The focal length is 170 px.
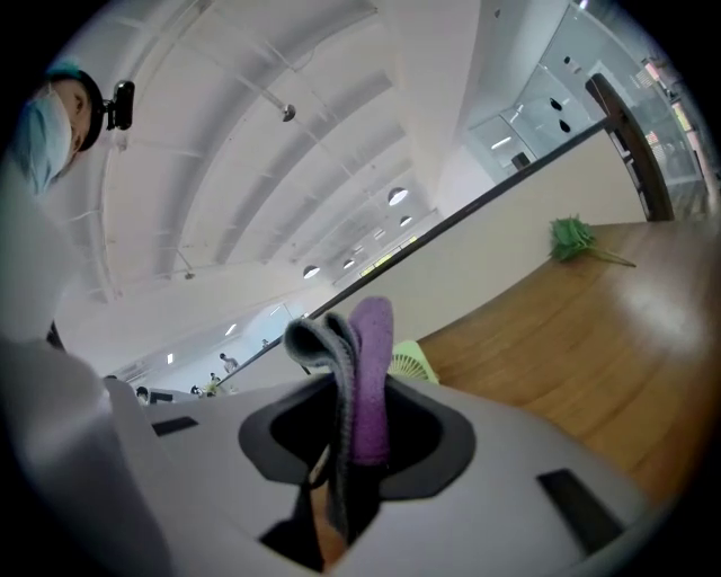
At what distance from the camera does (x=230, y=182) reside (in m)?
2.243

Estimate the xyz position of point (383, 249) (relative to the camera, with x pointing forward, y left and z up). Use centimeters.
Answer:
(649.8, -82.8, 153.5)

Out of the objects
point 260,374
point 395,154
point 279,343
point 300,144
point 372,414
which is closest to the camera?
point 372,414

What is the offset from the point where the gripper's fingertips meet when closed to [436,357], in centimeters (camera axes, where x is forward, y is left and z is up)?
(28.9, -19.6, -12.3)

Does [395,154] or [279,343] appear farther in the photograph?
[395,154]

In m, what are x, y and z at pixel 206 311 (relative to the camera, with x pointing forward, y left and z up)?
(3.186, 3.703, -0.541)

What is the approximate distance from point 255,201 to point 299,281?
325.6 centimetres

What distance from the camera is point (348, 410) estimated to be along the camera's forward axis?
82mm

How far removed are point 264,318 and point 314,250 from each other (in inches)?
121.58

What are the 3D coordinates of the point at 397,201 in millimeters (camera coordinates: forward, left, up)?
(3868, -855, 2164)

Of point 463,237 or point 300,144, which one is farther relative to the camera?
point 300,144

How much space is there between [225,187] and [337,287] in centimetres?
530.7

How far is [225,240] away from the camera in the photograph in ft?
10.870

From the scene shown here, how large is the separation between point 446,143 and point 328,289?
603.4cm

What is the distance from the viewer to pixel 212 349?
441.2 centimetres

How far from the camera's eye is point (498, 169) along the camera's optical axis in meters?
2.189

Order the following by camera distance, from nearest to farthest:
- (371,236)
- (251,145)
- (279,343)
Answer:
1. (279,343)
2. (251,145)
3. (371,236)

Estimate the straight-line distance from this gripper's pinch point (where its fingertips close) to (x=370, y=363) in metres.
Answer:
0.019

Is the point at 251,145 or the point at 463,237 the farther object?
the point at 251,145

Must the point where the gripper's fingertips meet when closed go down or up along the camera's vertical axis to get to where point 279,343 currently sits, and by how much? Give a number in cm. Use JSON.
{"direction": "down", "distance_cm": 21.3}

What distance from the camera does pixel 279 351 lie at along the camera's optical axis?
0.767m

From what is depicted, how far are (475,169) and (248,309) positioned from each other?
20.135 ft

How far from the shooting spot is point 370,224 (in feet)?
20.514

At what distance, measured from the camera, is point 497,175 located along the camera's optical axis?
2220 mm

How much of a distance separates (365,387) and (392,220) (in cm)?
674.8

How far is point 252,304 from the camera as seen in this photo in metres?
4.248

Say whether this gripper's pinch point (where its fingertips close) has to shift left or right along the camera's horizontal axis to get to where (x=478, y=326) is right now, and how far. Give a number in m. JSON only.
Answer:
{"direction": "right", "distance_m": 0.310}
